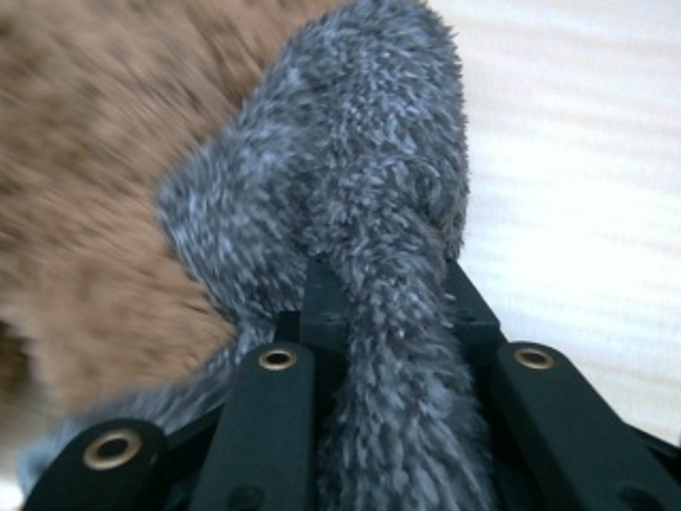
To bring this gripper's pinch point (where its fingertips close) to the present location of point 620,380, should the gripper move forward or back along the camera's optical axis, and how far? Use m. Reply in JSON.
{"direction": "forward", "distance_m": 0.069}

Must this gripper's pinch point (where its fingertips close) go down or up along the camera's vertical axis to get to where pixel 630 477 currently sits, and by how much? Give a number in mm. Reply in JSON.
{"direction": "down", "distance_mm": 17}

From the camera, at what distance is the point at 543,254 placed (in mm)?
206

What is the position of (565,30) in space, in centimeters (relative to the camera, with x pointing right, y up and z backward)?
(13.1, 13.1, -26.8)

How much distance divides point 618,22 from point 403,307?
286mm

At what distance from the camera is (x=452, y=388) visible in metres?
0.067

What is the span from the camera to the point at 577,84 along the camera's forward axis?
0.249m

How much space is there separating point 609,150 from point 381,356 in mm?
215

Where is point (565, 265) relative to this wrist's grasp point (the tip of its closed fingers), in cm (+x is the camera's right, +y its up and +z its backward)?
(9.0, 0.2, -9.1)

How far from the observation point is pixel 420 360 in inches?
2.69

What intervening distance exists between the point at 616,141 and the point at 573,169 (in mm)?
29

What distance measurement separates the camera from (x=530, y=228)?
0.212 m

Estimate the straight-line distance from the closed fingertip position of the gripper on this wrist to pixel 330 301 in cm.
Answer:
3.1

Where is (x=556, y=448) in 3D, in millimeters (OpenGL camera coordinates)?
(25, -22, -53)

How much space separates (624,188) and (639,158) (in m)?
0.021

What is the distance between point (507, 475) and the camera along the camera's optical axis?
6.3cm

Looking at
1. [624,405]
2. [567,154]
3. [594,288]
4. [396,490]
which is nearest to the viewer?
[396,490]

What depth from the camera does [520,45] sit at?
10.39 inches

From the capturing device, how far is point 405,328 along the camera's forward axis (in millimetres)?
72

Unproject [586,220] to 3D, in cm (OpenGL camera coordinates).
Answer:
(11.3, 1.6, -21.2)

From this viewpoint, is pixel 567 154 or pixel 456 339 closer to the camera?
pixel 456 339

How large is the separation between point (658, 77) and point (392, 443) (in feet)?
0.910

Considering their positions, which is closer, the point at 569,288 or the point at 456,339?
the point at 456,339

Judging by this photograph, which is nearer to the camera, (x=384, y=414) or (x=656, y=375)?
(x=384, y=414)

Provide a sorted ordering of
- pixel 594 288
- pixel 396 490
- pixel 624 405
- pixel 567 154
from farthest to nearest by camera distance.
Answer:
1. pixel 567 154
2. pixel 594 288
3. pixel 624 405
4. pixel 396 490

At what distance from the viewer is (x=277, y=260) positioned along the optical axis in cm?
10.4
